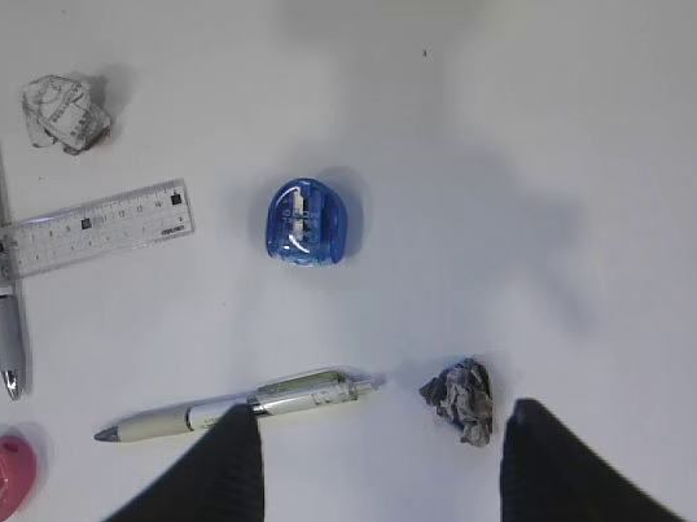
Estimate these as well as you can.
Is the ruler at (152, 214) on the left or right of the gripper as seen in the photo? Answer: I'd say left.
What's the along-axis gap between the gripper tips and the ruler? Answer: Approximately 0.221 m.
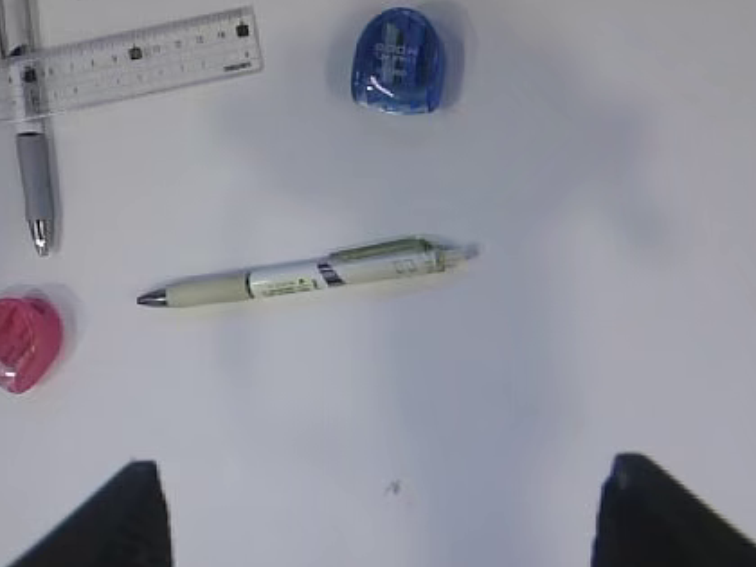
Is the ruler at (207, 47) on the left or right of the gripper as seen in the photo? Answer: I'd say left.
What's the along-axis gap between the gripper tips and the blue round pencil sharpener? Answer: Approximately 0.261 m.
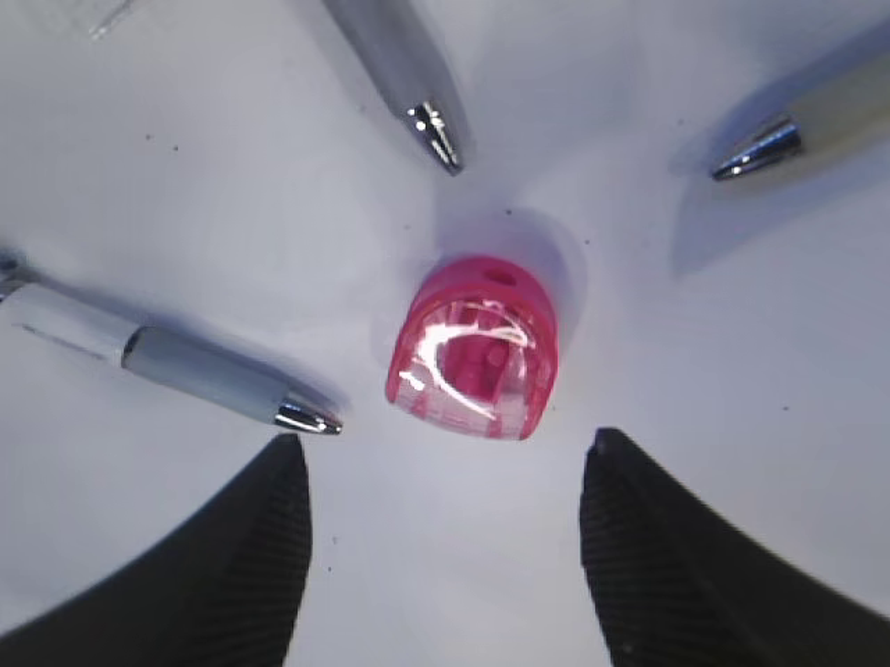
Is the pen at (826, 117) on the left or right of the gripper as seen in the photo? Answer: I'd say right.
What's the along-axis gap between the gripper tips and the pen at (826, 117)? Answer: Approximately 0.029 m.
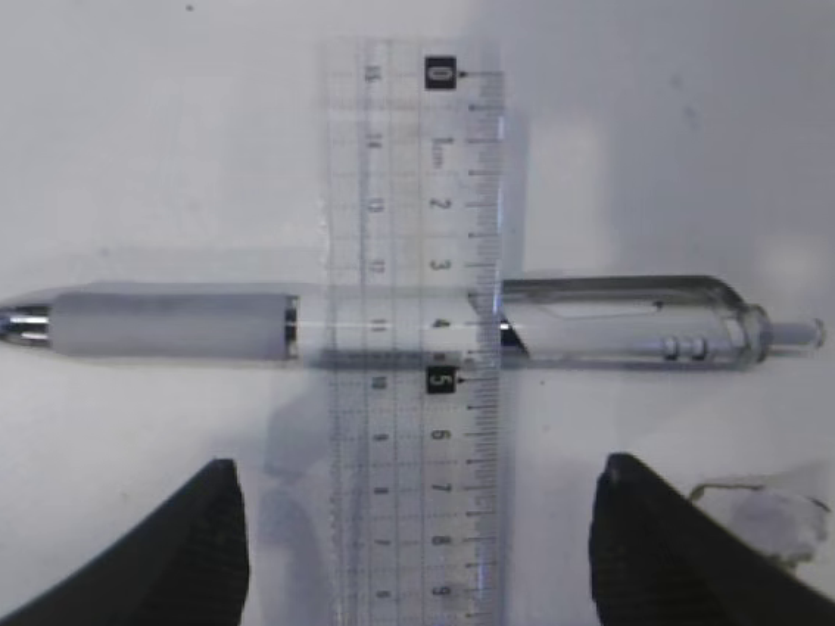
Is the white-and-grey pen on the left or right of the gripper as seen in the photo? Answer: I'd say right.
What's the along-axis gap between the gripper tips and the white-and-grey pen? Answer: Approximately 0.016 m.
